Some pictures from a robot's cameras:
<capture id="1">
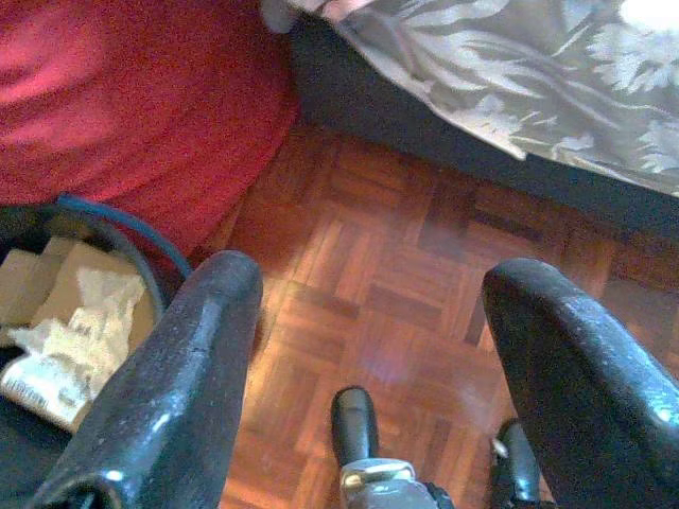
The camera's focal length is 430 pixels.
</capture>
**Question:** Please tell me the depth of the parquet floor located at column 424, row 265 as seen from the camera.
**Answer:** About 71.8cm

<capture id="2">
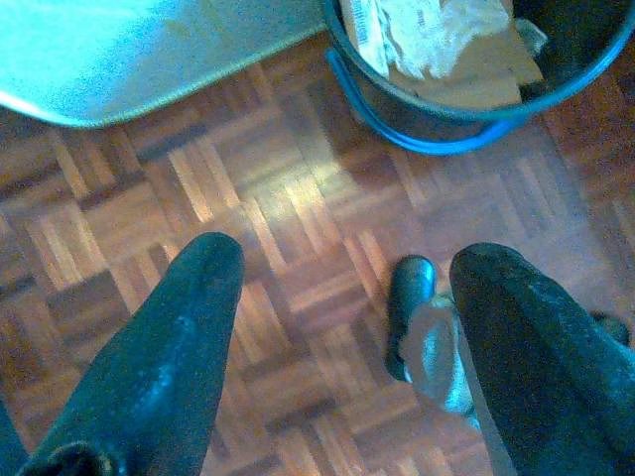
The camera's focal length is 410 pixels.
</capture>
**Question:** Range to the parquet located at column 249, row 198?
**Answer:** About 65.4cm

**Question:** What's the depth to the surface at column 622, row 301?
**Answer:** About 63.1cm

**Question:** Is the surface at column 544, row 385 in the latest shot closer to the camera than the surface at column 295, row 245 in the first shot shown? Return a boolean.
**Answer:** True

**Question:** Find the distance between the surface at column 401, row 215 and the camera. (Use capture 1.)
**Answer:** About 73.1cm

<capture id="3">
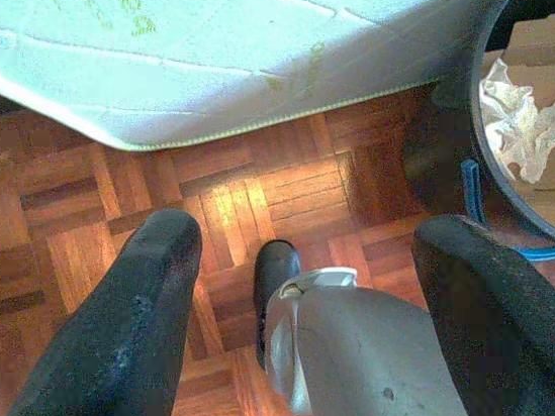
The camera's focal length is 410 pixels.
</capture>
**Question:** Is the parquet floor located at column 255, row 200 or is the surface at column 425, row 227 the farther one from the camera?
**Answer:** The parquet floor located at column 255, row 200

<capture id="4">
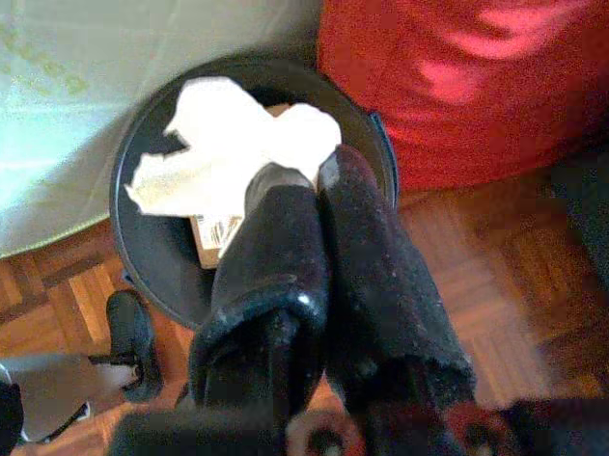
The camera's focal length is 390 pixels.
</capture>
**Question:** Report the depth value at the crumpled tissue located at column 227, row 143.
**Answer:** About 9.2cm

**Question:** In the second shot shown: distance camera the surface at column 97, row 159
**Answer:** About 66.3cm

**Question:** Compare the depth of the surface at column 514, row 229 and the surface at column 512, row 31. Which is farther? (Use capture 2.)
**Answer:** The surface at column 514, row 229

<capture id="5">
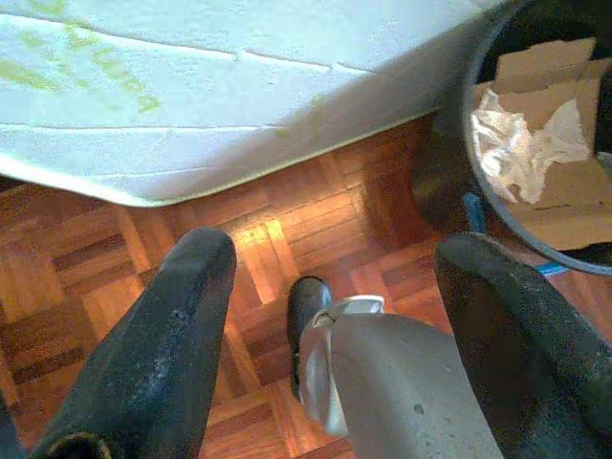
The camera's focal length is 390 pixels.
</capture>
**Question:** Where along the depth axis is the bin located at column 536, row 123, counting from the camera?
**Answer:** About 47.8cm

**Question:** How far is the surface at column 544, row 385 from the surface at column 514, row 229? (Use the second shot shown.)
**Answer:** About 63.6cm

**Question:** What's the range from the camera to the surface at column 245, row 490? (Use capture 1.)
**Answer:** About 67.1cm

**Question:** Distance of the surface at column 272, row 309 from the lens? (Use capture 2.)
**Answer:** About 65.7cm

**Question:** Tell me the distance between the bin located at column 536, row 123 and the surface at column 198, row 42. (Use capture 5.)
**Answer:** About 43.3cm

